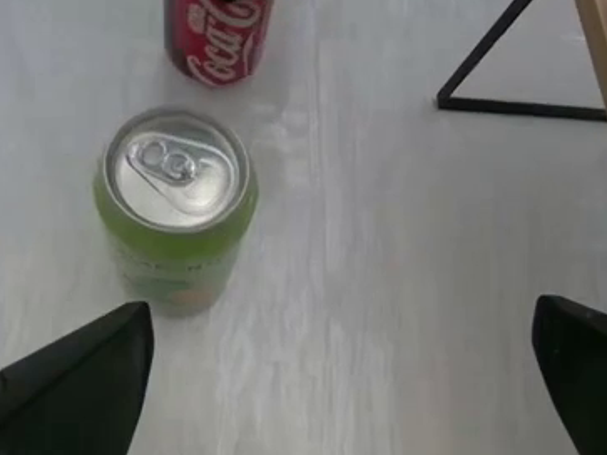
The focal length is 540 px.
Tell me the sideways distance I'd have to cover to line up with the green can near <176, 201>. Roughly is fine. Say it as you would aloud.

left fifty-six millimetres

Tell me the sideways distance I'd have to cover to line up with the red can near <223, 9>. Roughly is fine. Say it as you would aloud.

left forty-eight millimetres

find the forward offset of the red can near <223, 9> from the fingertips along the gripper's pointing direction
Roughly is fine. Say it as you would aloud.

two hundred twenty-two millimetres

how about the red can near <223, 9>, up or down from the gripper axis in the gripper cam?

up

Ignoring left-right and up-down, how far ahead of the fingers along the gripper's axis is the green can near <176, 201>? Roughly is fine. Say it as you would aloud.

one hundred six millimetres

